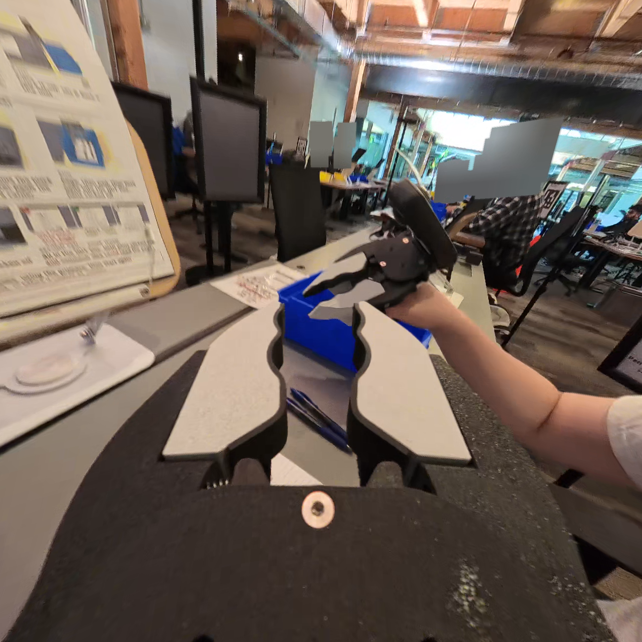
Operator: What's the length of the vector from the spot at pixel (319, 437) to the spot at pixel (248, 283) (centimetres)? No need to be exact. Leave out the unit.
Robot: 50
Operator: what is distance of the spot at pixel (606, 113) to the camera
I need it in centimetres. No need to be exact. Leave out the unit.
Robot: 418
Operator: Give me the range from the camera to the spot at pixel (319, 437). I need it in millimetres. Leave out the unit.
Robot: 384
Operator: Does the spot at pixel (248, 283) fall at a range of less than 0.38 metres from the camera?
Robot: no
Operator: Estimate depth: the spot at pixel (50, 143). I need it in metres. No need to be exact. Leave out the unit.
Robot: 0.28
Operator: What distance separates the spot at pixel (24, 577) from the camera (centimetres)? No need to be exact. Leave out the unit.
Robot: 22
